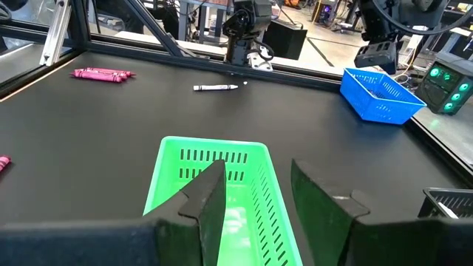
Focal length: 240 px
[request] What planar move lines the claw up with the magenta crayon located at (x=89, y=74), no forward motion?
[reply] 27.9 cm to the left, 0.2 cm up
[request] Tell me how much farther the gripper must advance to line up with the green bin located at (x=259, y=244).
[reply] 7.9 cm
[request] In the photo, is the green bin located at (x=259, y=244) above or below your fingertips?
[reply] below
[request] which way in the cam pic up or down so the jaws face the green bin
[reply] down
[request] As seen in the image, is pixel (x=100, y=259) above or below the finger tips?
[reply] below
